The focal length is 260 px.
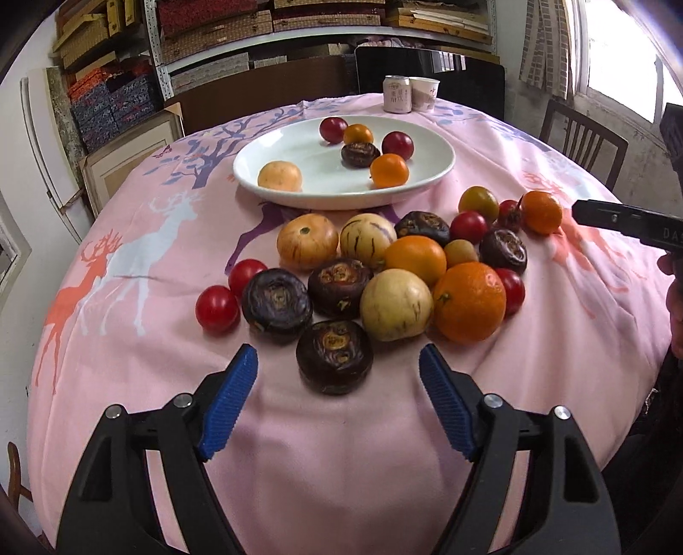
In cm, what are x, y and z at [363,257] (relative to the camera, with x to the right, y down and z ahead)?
(1.7, -1.6, 17.2)

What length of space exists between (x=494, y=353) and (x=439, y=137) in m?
0.274

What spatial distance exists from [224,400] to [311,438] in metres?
0.054

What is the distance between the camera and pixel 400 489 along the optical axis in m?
0.085

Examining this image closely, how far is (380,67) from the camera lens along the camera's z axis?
2152 millimetres

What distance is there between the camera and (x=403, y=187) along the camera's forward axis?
7.68 inches

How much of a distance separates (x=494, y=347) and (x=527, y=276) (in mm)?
76

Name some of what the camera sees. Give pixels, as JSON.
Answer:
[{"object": "dark water chestnut", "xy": [335, 357]}, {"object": "white oval plate", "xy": [265, 164]}]

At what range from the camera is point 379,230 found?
6.67 inches

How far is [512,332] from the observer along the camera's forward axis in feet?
0.433

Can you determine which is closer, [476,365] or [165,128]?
[476,365]

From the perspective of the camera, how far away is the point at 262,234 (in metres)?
0.225

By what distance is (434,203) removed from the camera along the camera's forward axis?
0.236m

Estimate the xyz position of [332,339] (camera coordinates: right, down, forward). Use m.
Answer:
(-0.003, 0.029, 0.128)

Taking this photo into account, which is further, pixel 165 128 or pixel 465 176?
pixel 165 128

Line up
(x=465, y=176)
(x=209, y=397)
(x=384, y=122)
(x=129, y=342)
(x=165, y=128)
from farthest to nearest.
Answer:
(x=165, y=128)
(x=384, y=122)
(x=465, y=176)
(x=129, y=342)
(x=209, y=397)

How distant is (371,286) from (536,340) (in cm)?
11.2

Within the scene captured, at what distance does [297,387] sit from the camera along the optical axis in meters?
0.130
